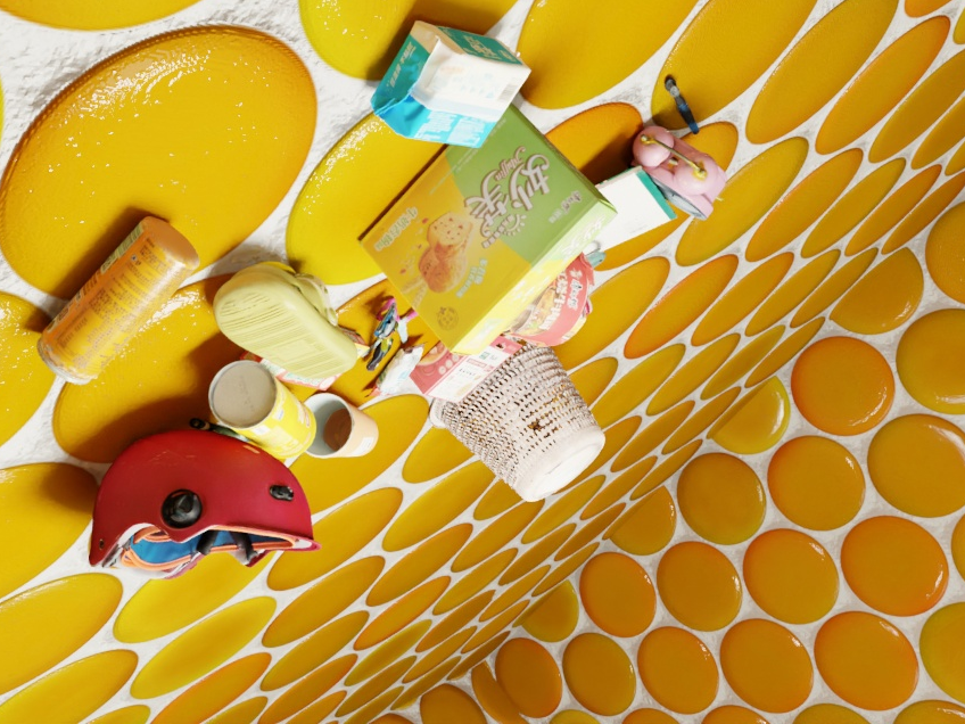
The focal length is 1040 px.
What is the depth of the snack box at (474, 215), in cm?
103.6
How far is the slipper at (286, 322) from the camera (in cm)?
102.0
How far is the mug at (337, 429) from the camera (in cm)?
131.4
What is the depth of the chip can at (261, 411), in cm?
111.2
